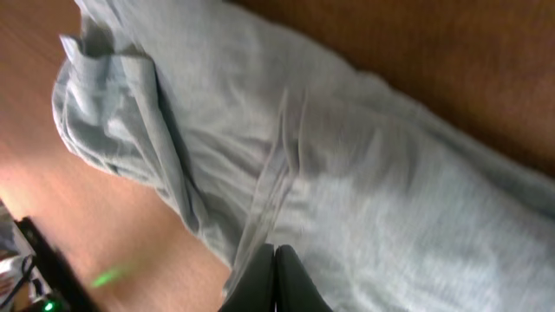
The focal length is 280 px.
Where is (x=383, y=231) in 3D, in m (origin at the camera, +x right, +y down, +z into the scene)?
(0.050, 0.035, 0.128)

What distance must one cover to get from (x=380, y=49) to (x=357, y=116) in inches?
1.26

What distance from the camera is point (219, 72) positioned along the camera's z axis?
0.15 m

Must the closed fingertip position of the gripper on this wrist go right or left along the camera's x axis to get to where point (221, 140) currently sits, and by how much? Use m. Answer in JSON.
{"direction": "left", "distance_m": 0.033}

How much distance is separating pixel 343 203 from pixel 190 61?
0.12 meters

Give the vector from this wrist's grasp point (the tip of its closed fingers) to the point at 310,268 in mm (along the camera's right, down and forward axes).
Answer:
(20, 28, 61)

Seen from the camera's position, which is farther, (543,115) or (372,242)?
(372,242)

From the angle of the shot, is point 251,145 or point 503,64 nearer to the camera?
point 503,64

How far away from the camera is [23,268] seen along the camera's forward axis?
1.465ft

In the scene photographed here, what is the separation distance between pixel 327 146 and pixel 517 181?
0.240ft

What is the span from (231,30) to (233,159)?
0.237 feet

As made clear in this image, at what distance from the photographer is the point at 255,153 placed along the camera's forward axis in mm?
162

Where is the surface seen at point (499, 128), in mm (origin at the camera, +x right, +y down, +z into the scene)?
(88, -10, 108)

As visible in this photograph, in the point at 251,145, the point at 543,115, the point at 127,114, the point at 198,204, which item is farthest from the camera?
the point at 127,114

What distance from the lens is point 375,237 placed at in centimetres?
13.2

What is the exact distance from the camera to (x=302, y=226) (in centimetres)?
15.2

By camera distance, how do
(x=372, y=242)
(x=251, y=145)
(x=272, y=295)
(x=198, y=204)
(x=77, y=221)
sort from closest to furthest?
(x=272, y=295) → (x=372, y=242) → (x=251, y=145) → (x=198, y=204) → (x=77, y=221)

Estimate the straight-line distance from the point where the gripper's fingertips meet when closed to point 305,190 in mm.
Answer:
55

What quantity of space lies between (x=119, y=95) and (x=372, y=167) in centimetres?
19.5

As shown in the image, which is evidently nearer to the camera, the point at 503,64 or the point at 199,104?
the point at 503,64

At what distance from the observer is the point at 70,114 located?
22.5cm

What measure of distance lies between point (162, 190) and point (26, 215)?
1.580 ft

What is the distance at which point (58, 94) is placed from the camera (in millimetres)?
235

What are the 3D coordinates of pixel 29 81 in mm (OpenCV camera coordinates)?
(-329, -99, 372)

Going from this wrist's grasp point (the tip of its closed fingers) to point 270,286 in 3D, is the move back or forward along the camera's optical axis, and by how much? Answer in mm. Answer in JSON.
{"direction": "back", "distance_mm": 28}

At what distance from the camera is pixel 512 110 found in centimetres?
10.5

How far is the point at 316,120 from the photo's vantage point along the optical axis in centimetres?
13.5
